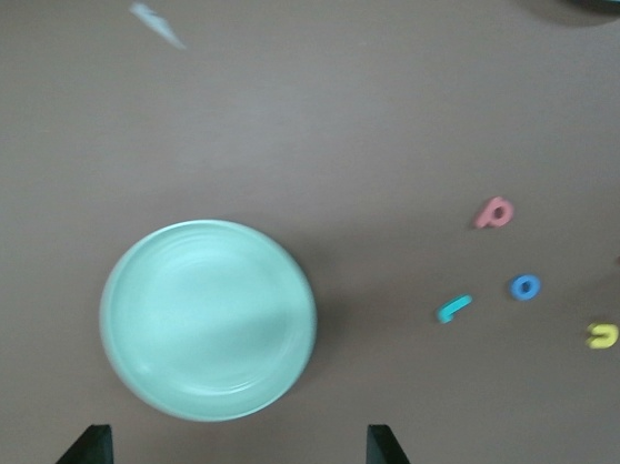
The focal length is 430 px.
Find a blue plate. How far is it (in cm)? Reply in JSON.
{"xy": [209, 310], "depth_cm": 42.1}
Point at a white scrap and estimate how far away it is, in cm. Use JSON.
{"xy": [161, 22], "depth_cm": 37.7}
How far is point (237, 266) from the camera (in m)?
0.412
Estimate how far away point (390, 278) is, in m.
0.421
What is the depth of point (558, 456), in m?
0.459
